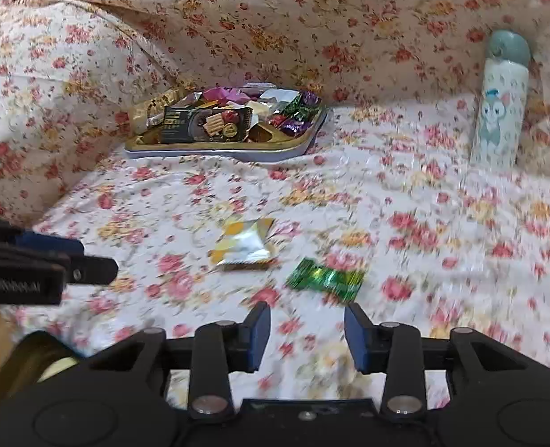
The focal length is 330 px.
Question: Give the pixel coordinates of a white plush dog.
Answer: white plush dog not visible

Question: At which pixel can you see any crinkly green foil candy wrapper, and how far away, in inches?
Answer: [326, 279], 10.5 inches

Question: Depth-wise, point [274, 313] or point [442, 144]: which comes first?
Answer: point [274, 313]

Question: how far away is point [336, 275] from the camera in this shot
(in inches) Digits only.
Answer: 10.6

